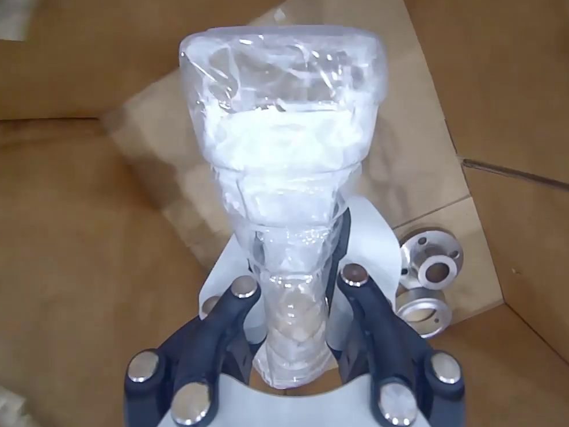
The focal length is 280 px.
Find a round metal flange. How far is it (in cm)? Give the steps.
Position in the image: (431, 252)
Opposite edges: (431, 229), (431, 289)
Apparent size = 289 - 229 = 60 px
Physical size: about 5.0 cm
Distance from the camera = focal length * physical size / apparent size = 280 * 5.0 / 60 = 23.3 cm
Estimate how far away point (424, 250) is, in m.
0.229
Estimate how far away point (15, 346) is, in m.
0.098
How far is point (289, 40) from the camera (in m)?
0.068
